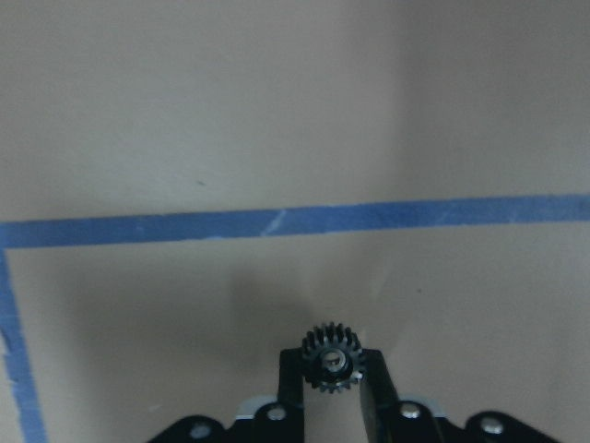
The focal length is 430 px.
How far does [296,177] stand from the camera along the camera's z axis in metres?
0.151

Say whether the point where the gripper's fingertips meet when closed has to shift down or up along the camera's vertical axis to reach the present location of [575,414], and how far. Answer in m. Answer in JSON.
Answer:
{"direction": "down", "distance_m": 0.023}

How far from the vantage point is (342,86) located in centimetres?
14.4

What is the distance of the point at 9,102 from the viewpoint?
142 mm

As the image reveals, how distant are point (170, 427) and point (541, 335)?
0.143m

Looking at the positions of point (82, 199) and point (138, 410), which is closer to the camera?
point (82, 199)

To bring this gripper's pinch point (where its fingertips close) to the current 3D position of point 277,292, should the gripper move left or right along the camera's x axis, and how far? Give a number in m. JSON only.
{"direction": "left", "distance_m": 0.020}

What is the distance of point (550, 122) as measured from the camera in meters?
0.148

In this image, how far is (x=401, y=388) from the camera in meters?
0.173

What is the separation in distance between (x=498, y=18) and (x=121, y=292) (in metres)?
0.162

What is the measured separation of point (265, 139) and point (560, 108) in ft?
0.335

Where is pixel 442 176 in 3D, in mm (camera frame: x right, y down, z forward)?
(51, -17, 152)

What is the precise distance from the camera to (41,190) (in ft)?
0.491

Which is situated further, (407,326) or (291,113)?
(407,326)

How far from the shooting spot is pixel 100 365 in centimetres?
16.7

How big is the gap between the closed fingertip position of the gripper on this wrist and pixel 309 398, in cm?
2.1

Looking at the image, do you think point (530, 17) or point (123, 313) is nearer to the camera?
point (530, 17)

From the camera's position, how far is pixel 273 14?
0.137 m

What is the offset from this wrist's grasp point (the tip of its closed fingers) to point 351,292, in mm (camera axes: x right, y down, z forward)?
(8, -31, 2)

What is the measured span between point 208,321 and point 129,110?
0.081 metres

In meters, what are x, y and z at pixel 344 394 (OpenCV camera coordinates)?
(0.019, 0.069, 0.174)

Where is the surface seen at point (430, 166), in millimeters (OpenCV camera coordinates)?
(47, -20, 151)

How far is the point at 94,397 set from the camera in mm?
171

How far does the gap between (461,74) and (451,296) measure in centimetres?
8.1

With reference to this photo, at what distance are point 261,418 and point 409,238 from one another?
0.082 m
